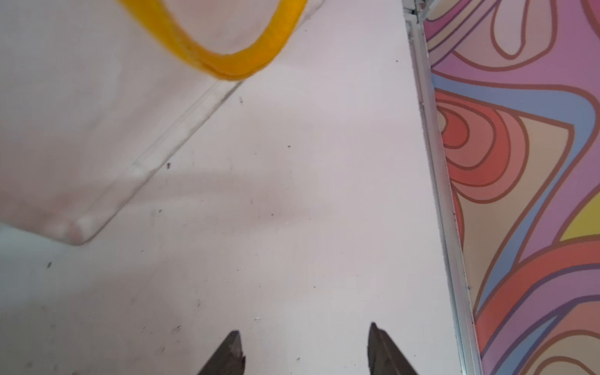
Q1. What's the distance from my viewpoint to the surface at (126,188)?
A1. Its depth is about 19.9 centimeters.

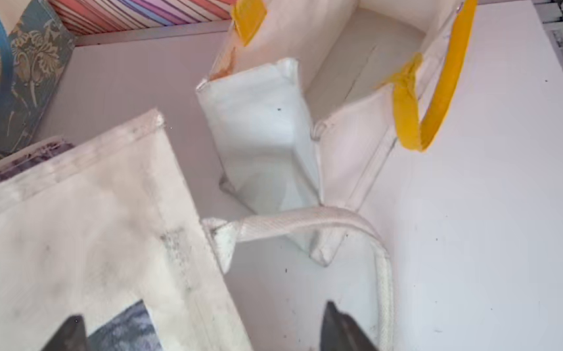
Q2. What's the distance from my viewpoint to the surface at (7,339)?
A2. Its depth is about 18.6 centimeters.

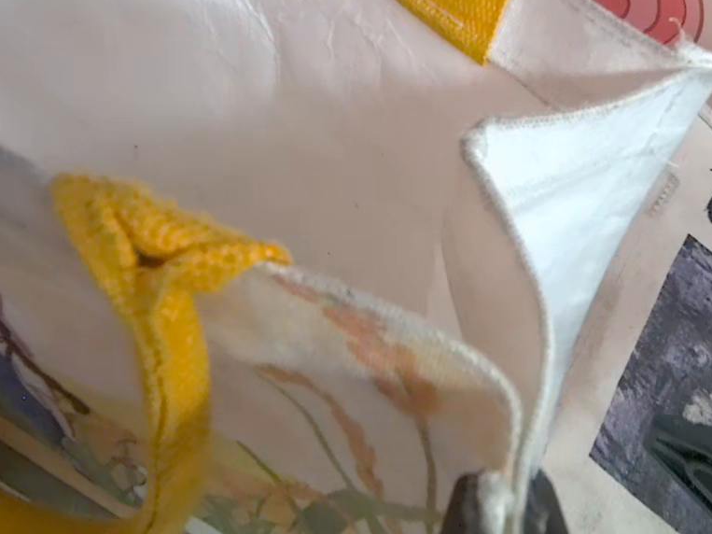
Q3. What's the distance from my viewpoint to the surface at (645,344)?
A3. Its depth is about 37.1 centimeters.

